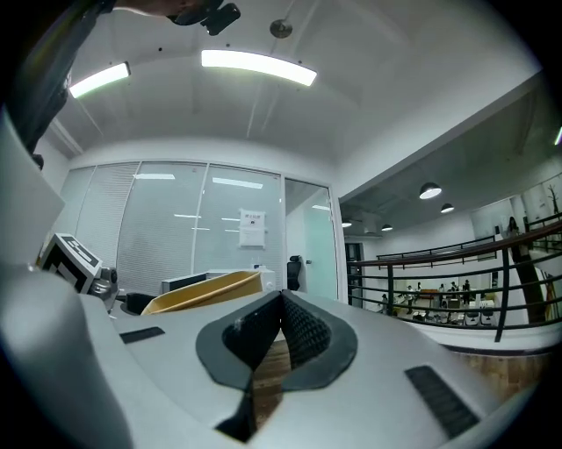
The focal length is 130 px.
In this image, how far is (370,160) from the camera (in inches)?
63.48

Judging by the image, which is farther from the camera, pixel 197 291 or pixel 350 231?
pixel 350 231

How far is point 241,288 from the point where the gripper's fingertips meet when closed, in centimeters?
6.7

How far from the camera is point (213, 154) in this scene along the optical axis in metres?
1.684

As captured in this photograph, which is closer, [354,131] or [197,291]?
[197,291]

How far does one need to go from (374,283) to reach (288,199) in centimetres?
588.9

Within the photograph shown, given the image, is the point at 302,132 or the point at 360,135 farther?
the point at 302,132

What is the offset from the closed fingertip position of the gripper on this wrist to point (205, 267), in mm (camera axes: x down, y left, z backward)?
(413, 853, -1246)

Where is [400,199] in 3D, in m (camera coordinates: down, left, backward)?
(-0.950, -4.258, -3.798)

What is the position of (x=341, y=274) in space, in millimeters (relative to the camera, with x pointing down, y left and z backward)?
(755, -908, -1882)

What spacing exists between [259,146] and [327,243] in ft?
6.460

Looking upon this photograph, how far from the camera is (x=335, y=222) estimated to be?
2115 millimetres

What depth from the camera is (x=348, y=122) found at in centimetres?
195.4

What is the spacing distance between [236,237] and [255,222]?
11.97 inches

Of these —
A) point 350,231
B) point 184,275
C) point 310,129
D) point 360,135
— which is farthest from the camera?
point 350,231

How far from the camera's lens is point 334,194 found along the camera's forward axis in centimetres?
226.5

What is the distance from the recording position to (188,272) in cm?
127.3

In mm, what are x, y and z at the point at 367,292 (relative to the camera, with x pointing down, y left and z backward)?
(2914, -3730, -4883)

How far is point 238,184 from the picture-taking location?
1.705 meters

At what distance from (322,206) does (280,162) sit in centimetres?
106.4

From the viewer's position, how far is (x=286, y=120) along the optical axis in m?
2.166

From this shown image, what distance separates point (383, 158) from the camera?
1400 millimetres

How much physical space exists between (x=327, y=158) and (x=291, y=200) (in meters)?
1.157

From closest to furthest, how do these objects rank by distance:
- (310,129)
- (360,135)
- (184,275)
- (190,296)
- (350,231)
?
(190,296) < (184,275) < (360,135) < (310,129) < (350,231)

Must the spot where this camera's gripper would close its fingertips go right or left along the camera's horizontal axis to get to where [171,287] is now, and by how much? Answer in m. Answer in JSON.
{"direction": "left", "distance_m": 0.366}

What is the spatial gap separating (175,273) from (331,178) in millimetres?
2796

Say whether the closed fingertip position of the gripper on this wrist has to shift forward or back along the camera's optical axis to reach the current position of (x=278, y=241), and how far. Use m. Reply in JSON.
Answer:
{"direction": "forward", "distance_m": 1.607}
